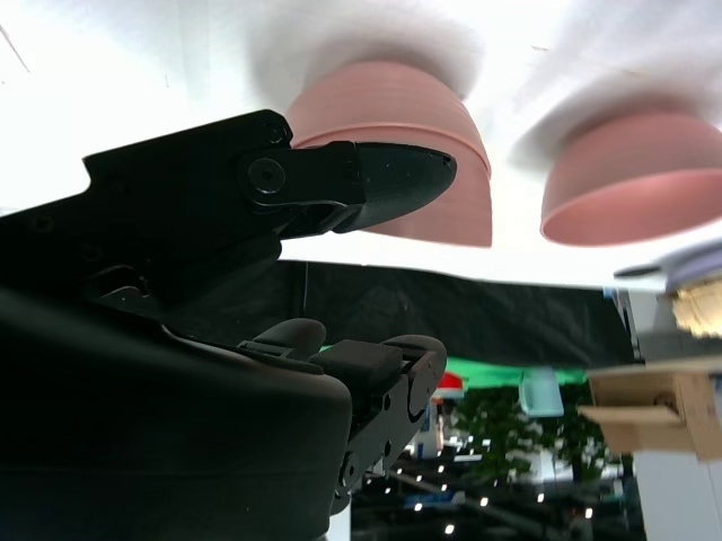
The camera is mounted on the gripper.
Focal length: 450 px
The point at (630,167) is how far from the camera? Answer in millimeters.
240

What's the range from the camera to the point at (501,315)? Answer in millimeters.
868

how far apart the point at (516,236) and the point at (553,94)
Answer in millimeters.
248

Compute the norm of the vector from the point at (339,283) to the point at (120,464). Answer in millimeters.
751

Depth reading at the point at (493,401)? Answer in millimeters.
3591

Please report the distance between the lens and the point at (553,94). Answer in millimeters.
263

